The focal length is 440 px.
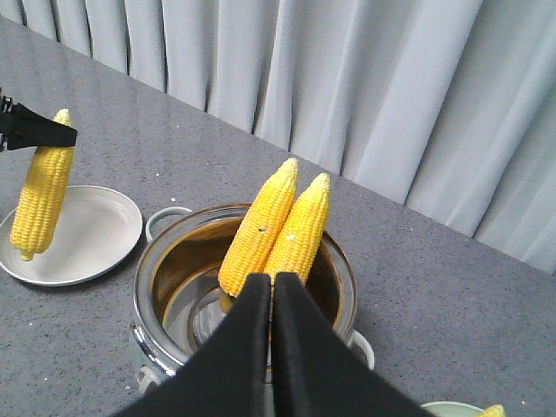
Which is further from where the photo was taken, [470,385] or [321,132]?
[321,132]

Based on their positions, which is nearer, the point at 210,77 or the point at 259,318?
the point at 259,318

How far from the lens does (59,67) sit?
3.489 feet

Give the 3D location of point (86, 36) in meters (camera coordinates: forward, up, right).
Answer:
(1.079, 0.423, -0.469)

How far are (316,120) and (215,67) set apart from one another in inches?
9.84

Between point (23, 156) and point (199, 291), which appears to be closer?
point (199, 291)

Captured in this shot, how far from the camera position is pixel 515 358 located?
1.943 feet

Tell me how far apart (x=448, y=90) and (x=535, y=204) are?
0.218m

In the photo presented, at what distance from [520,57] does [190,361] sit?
2.135 ft

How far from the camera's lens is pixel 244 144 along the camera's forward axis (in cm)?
89.6

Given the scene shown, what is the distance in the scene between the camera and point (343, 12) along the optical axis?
0.690 metres

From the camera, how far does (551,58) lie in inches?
21.62

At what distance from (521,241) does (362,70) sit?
0.373 meters

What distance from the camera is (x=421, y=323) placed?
0.619 m

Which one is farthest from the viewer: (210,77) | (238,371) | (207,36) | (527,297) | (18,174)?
(210,77)

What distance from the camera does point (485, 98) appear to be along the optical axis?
0.638 meters

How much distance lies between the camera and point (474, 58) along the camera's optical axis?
2.009ft

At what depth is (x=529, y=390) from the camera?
55.9 cm

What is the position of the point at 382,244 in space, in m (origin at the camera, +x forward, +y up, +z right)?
(0.728, -0.059, 0.170)

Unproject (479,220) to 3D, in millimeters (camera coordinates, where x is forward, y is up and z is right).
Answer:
(739, -19, 332)

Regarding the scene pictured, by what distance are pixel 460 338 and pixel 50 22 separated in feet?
3.924

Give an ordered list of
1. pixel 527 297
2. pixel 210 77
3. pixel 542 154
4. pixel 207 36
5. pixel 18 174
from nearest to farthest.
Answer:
pixel 542 154 → pixel 527 297 → pixel 18 174 → pixel 207 36 → pixel 210 77

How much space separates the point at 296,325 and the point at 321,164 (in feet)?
2.587
